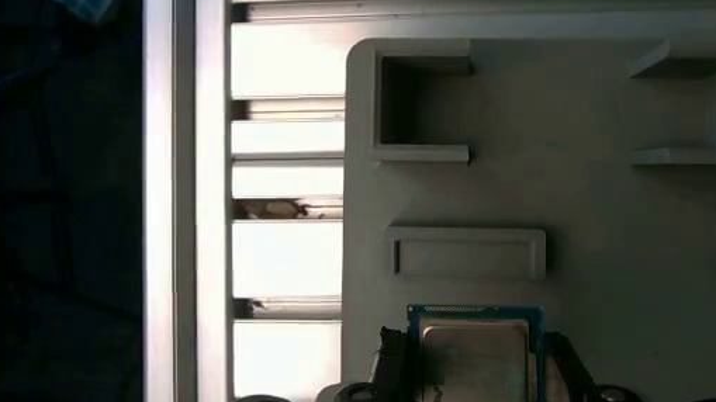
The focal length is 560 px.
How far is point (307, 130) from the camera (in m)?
0.223
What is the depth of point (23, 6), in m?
1.087
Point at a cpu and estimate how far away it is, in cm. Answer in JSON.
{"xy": [473, 367], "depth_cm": 14.8}
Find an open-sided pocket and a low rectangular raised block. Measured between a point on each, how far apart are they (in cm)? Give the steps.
Open-sided pocket: pixel (419, 100), depth ≈ 21.2 cm
Low rectangular raised block: pixel (469, 256), depth ≈ 20.2 cm
Offset across the image ≈ 6.0 cm
Depth offset = 21.2 − 20.2 = 1.0 cm
Straight-line distance = √(offset across the image² + depth offset²) = √(6.0² + 1.0²) = 6.1 cm
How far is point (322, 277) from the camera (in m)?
0.221
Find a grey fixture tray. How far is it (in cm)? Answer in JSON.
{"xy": [616, 221], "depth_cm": 20.7}
